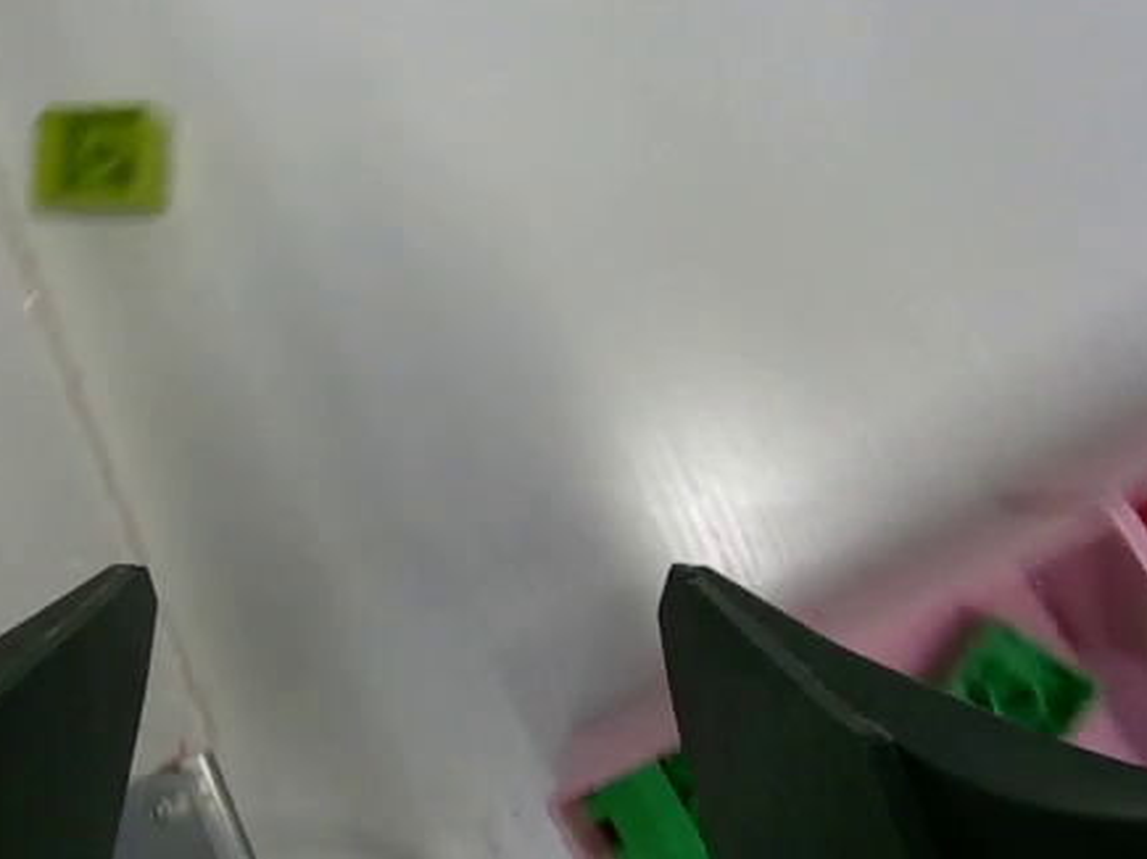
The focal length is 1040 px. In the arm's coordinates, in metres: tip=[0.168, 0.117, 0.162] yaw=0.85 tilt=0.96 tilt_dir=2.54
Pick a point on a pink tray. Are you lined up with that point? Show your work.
Pink tray: pixel (1145, 602)
Where the gripper would land if lowered straight down: (508, 573)
Offset right in the image ~ 0.154 m
Offset up in the image ~ -0.007 m
Image right, in the arm's axes = (cos(yaw), sin(yaw)) = (cos(0.85), sin(0.85)) = (0.660, 0.751)
Image up, in the arm's axes = (-sin(yaw), cos(yaw)) = (-0.751, 0.660)
Move = offset right * image right + offset up * image up = 0.154 * (0.660, 0.751) + (-0.007) * (-0.751, 0.660) = (0.107, 0.111) m
New position = tip + move = (0.168, 0.117) + (0.107, 0.111) = (0.275, 0.228) m
Length of the move = sqrt(0.107**2 + 0.111**2) = 0.154 m
Lined up (within 0.02 m)? 0.154 >= 0.02, so no
